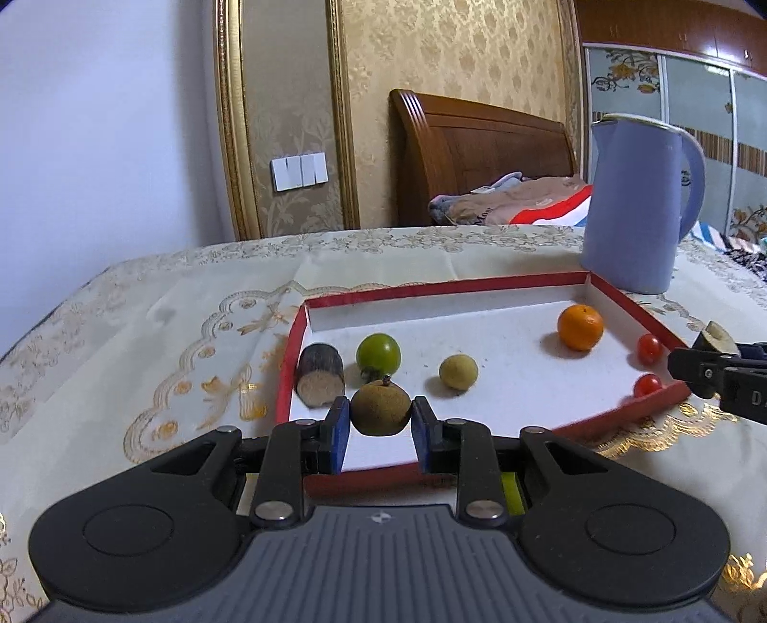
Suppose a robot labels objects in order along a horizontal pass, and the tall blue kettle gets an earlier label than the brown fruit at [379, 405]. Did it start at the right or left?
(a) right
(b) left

a

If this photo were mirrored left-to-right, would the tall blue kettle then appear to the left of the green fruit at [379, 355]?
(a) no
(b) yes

b

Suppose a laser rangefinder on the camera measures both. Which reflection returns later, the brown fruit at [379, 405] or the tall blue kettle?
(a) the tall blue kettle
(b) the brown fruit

a

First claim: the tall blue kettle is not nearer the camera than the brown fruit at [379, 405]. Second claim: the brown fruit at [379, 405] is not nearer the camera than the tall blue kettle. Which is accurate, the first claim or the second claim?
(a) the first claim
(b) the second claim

a

